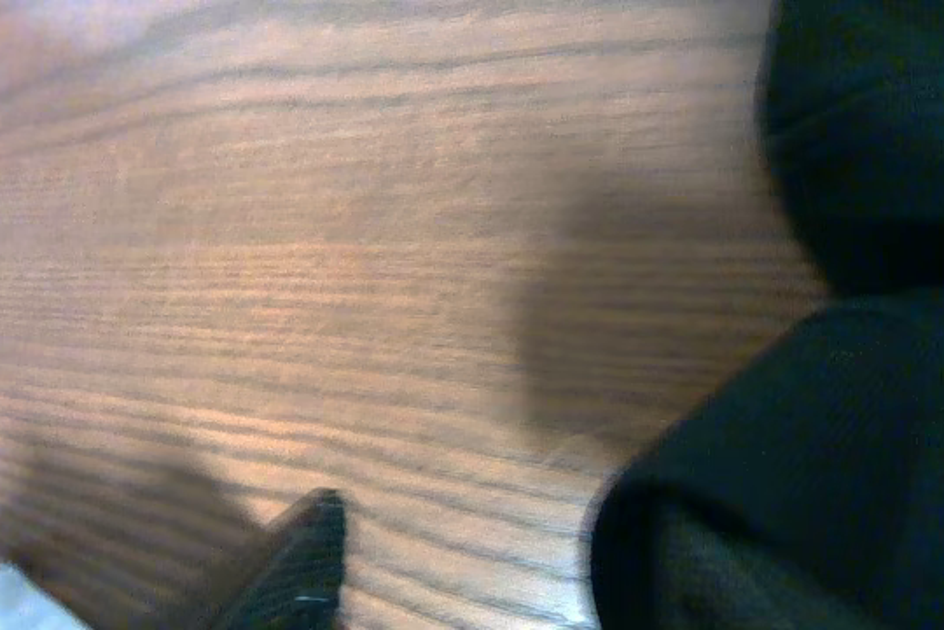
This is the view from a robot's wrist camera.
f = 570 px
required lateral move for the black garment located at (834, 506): right
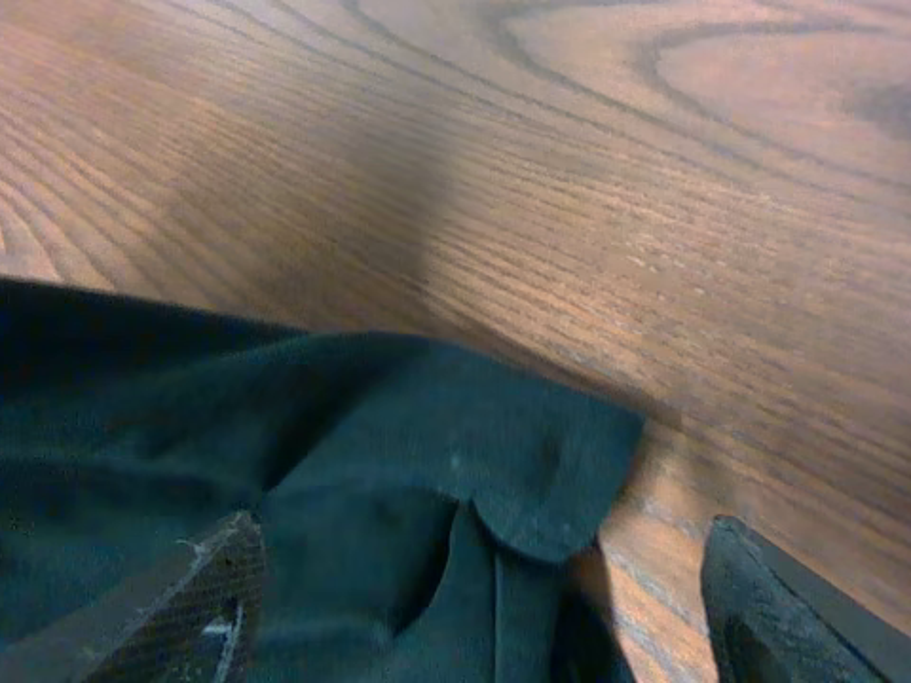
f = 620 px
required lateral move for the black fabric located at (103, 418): left
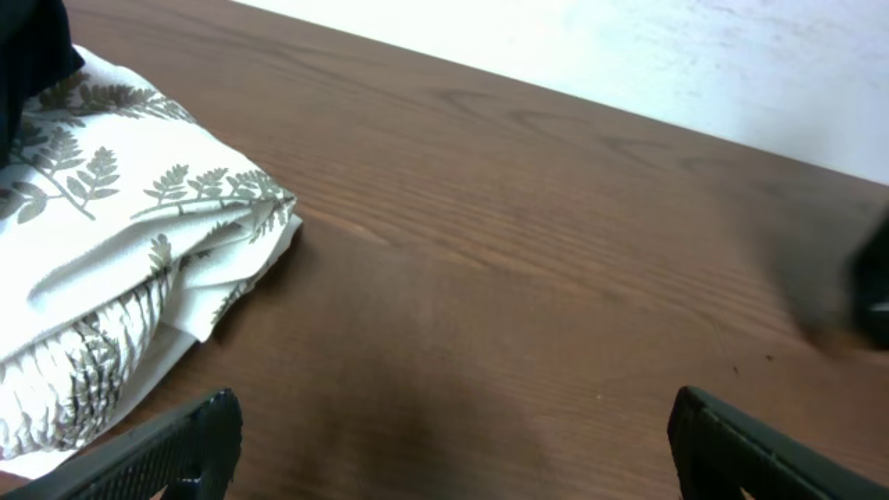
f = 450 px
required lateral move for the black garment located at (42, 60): left
